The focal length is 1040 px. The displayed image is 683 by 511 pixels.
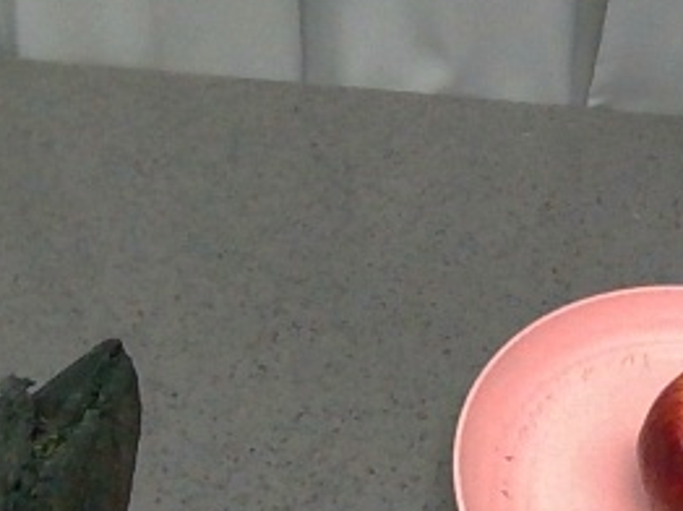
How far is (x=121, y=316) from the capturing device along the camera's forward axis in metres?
0.55

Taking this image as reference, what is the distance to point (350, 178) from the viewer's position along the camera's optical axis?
647 mm

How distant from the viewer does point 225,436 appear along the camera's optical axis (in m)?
0.48

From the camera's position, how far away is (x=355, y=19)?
0.71m

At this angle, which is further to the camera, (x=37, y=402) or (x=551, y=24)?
(x=551, y=24)

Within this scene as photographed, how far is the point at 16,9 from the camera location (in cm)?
76.1

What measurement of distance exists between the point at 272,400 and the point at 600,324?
6.27 inches

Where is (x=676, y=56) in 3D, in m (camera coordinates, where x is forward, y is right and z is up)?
(0.671, 0.224, 0.133)

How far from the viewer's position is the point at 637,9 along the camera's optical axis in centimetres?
64.8

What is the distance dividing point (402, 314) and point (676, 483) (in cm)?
19.7

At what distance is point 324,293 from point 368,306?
0.084 feet

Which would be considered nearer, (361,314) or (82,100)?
(361,314)

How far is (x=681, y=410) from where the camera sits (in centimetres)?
38.2

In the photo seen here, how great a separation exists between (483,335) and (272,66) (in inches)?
11.85

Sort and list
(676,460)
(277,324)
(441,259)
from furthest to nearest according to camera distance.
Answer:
1. (441,259)
2. (277,324)
3. (676,460)

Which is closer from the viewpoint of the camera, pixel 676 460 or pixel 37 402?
pixel 37 402

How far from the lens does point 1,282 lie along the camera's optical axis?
1.885ft

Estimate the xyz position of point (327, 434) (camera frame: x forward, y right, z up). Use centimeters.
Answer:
(47.7, -0.5, -8.0)

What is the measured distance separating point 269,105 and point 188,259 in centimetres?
17.6

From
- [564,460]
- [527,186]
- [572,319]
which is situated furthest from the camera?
[527,186]

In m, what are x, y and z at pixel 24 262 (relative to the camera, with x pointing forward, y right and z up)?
(0.589, -0.170, -0.003)

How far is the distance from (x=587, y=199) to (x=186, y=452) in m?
0.29

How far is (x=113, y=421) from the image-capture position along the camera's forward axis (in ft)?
0.32
